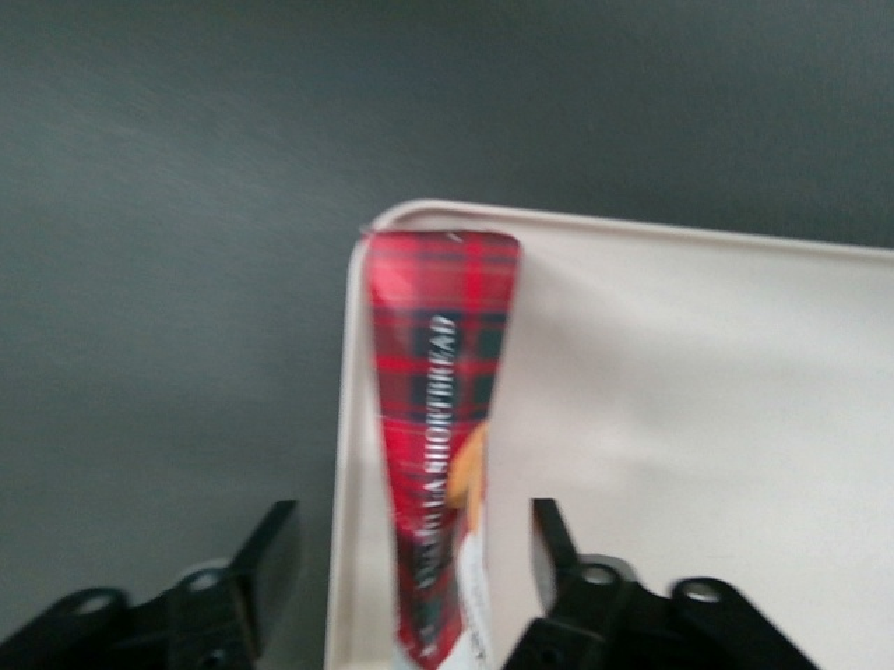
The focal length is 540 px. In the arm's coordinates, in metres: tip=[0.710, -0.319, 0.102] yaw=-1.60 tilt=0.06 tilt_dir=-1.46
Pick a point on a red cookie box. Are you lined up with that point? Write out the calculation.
Red cookie box: at (440, 420)
Spot straight below the gripper: (410, 515)
Gap right in the image ≈ 0.009 m
Gap up in the image ≈ 0.035 m
Image right, in the arm's axes = (cos(yaw), sin(yaw)) = (cos(-1.60), sin(-1.60)) = (-0.029, -1.000)
Image up, in the arm's axes = (-sin(yaw), cos(yaw)) = (1.000, -0.029)
Move = gap right × image right + gap up × image up = 0.009 × (-0.029, -1.000) + 0.035 × (1.000, -0.029) = (0.035, -0.010) m
New position = tip + move = (0.710, -0.319) + (0.035, -0.010) = (0.745, -0.329) m
Distance to move = √(0.035² + (-0.010)²) = 0.036 m
Lined up (within 0.02 m)? 0.036 ≥ 0.02, so no
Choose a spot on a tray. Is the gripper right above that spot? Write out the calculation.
Tray: at (699, 420)
Spot straight below the gripper: (410, 515)
Gap right in the image ≈ 0.141 m
Gap up in the image ≈ -0.004 m
Image right, in the arm's axes = (cos(yaw), sin(yaw)) = (cos(-1.60), sin(-1.60)) = (-0.029, -1.000)
Image up, in the arm's axes = (-sin(yaw), cos(yaw)) = (1.000, -0.029)
Move = gap right × image right + gap up × image up = 0.141 × (-0.029, -1.000) + (-0.004) × (1.000, -0.029) = (-0.008, -0.141) m
New position = tip + move = (0.710, -0.319) + (-0.008, -0.141) = (0.702, -0.460) m
Distance to move = √((-0.008)² + (-0.141)²) = 0.141 m
Lined up (within 0.02 m)? 0.141 ≥ 0.02, so no
